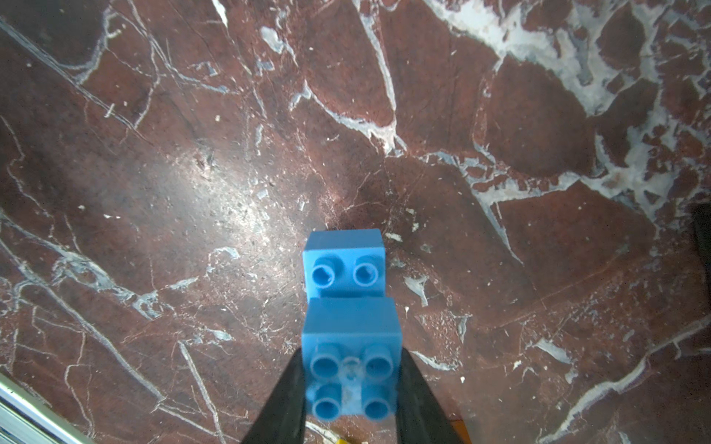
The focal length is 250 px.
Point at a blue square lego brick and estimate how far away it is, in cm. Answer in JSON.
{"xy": [344, 255], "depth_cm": 9.5}
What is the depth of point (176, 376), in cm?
19.2
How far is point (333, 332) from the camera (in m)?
0.08
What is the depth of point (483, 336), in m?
0.18
